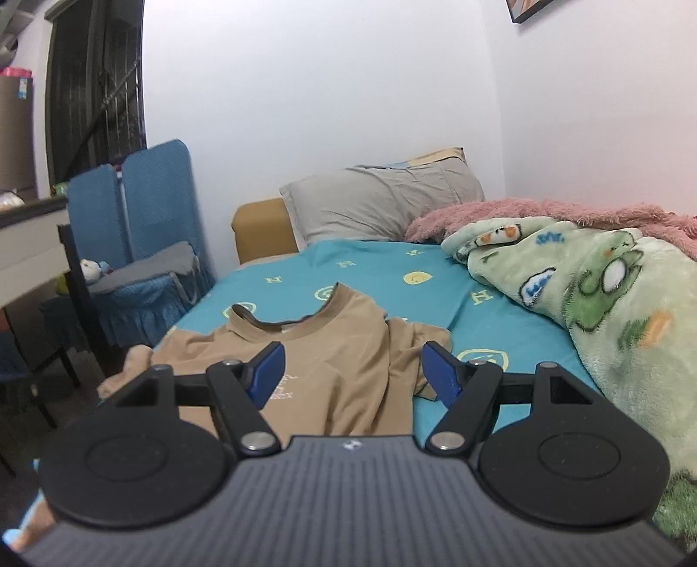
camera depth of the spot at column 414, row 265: 756 mm.
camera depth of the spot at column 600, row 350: 295 mm.
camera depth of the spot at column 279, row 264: 896 mm.
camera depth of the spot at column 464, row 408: 69 mm.
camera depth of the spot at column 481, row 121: 1045 mm.
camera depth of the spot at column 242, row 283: 791 mm.
